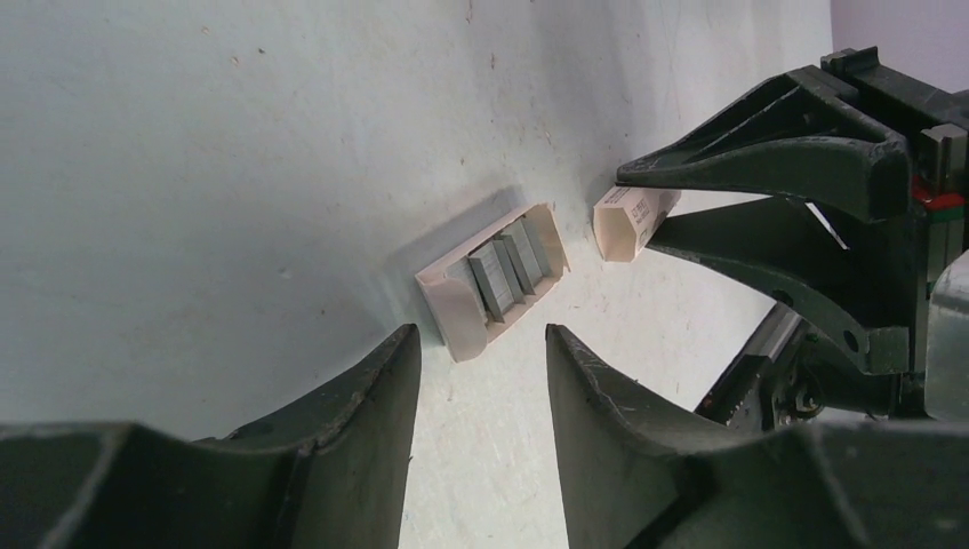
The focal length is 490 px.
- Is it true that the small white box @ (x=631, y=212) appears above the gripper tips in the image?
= yes
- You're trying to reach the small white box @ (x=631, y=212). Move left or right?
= right
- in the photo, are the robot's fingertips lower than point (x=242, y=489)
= no
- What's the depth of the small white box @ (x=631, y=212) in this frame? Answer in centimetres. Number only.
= 21.7
